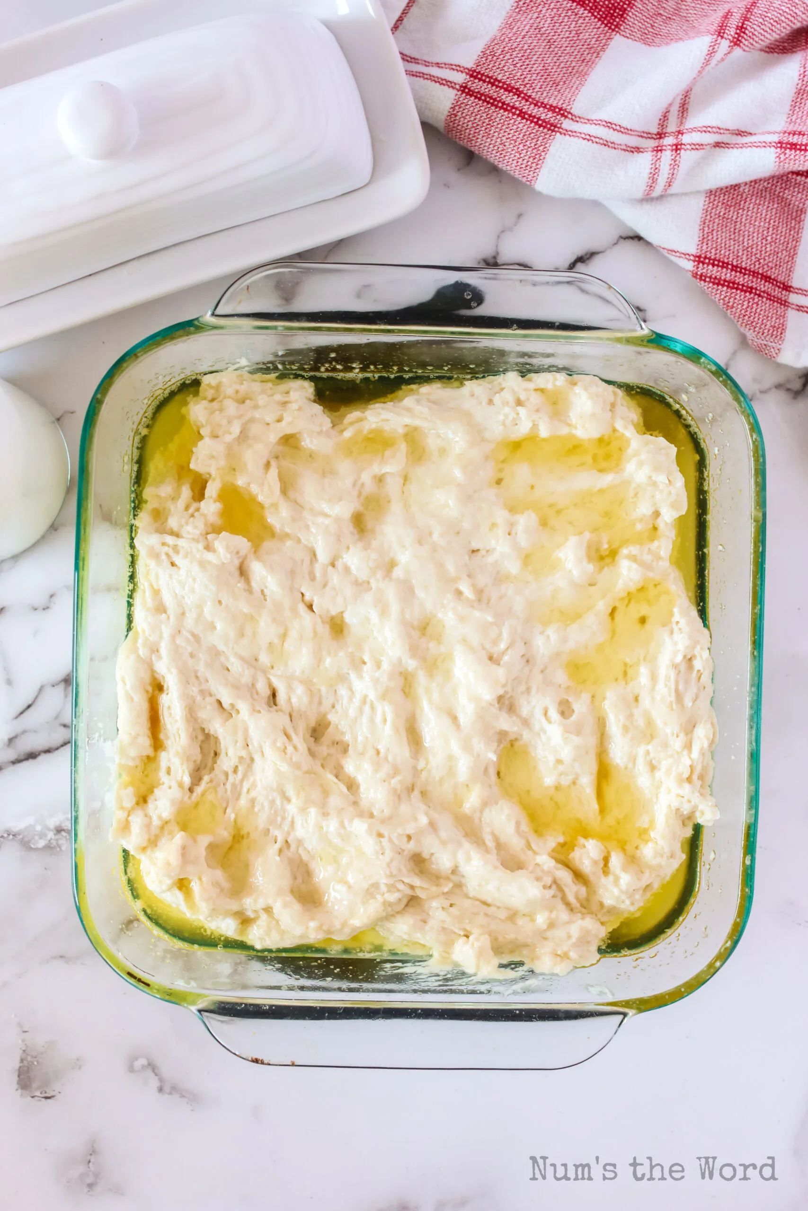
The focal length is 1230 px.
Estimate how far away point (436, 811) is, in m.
0.40
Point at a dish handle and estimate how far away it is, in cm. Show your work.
Pixel: (428, 301)
Opposite edges: (224, 293), (638, 315)
Apparent size = √((638 - 224)² + (315 - 293)²) = 415 px
Physical size ≈ 13.8 cm
Depth = focal length × physical size / apparent size = 1230 × 13.8 / 415 = 40.9 cm
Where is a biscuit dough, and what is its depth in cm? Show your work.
Pixel: (414, 671)
Opposite edges: (124, 652), (710, 690)
Apparent size = √((710 - 124)² + (690 - 652)²) = 587 px
Physical size ≈ 19.0 cm
Depth = focal length × physical size / apparent size = 1230 × 19.0 / 587 = 39.8 cm
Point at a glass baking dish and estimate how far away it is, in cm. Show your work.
Pixel: (733, 613)
Opposite edges: (418, 1061), (430, 268)
Apparent size = √((430 - 418)² + (1061 - 268)²) = 793 px
Physical size ≈ 26.2 cm
Depth = focal length × physical size / apparent size = 1230 × 26.2 / 793 = 40.6 cm
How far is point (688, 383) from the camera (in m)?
0.41
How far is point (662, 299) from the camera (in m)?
0.44
